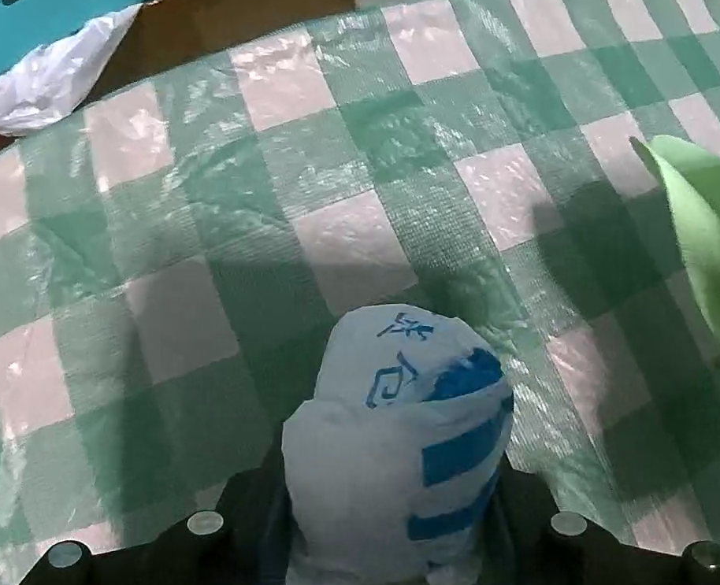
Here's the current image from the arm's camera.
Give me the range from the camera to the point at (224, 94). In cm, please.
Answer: ~15.7 centimetres
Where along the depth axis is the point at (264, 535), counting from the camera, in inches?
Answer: ~2.9 inches
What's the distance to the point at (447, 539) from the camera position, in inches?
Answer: ~3.0 inches
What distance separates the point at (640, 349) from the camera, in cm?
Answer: ~14.7 centimetres
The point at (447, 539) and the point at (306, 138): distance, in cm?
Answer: ~13.1 centimetres
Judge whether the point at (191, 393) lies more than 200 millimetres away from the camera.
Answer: no
